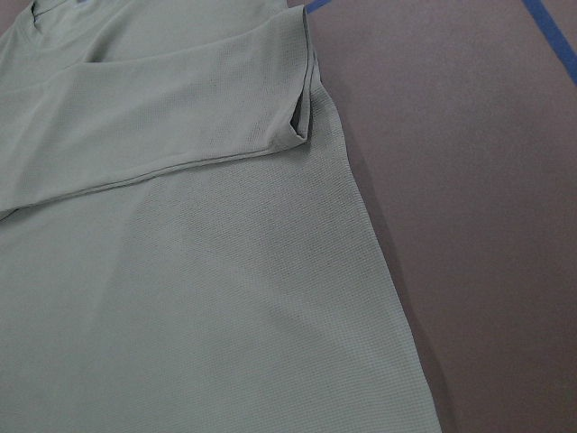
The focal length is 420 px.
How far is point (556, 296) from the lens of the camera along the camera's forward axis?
244 millimetres

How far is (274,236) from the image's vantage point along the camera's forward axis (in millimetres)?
327

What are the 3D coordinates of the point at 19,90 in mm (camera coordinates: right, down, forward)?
(-346, -159, 531)

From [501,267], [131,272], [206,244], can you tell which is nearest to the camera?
[501,267]

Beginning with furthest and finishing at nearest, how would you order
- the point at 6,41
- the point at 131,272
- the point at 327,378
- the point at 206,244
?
1. the point at 6,41
2. the point at 131,272
3. the point at 206,244
4. the point at 327,378

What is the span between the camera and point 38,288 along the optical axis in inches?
16.48

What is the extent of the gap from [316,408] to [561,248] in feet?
0.603

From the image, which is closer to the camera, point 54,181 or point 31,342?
point 31,342

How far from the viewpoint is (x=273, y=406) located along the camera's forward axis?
0.959 feet

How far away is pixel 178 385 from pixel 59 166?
27.6cm

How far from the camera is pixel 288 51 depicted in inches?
14.38

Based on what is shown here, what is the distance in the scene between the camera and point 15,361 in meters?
0.405

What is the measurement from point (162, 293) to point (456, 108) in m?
0.275

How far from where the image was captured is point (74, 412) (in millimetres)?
361

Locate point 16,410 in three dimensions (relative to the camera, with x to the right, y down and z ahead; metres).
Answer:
(-0.256, 0.183, 0.388)

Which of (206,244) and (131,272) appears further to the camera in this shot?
(131,272)

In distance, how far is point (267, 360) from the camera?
30.3 centimetres

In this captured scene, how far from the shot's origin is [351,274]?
0.966 ft

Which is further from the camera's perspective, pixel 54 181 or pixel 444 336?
pixel 54 181

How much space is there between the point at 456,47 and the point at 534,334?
207 millimetres

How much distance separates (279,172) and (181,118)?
125 millimetres

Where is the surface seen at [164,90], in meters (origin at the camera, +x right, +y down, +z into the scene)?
(-0.125, -0.125, 0.418)

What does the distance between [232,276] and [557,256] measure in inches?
8.82
